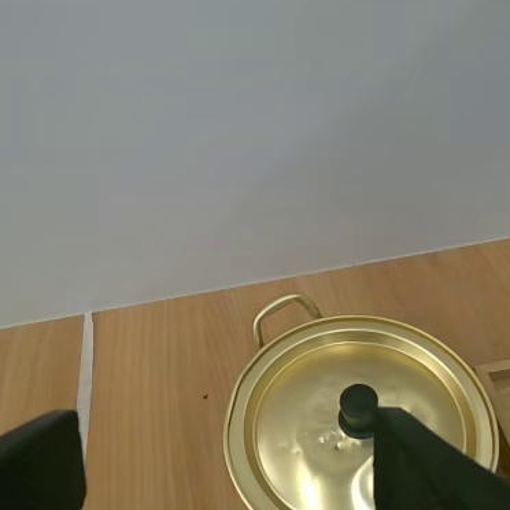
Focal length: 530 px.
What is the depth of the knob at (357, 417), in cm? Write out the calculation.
Real size ≈ 3.4 cm
Endpoints: (355, 437), (361, 384)
Size in the image = √((361 - 355)² + (437 - 384)²) = 53 px
Depth = focal length · real size / size in the image = 530 · 3.4 / 53 = 34.0 cm
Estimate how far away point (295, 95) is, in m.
0.382
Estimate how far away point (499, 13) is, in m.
0.358
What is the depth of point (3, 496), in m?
0.086
